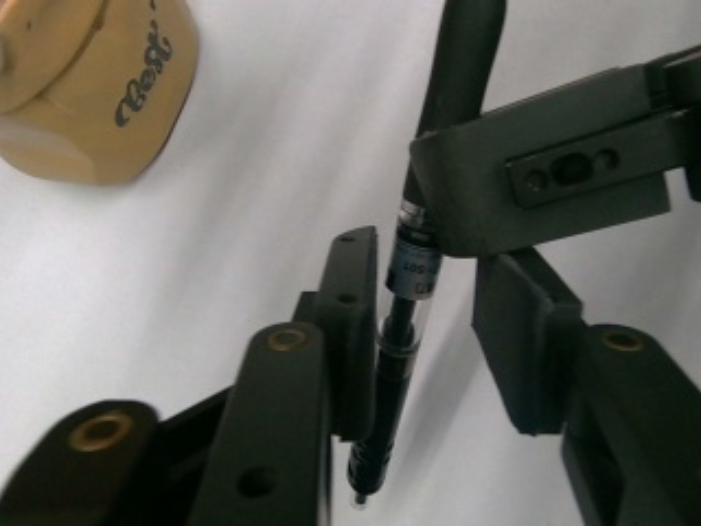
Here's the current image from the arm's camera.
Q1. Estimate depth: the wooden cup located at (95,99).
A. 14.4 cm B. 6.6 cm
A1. A

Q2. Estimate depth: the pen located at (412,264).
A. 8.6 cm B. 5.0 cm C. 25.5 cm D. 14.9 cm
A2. A

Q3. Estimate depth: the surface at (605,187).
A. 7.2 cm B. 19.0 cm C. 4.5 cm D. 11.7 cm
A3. A

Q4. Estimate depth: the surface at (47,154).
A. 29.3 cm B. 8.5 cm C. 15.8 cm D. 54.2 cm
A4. C

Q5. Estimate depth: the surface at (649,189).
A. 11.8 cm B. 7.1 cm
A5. B

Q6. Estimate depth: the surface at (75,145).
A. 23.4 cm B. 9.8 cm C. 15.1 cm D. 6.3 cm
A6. C

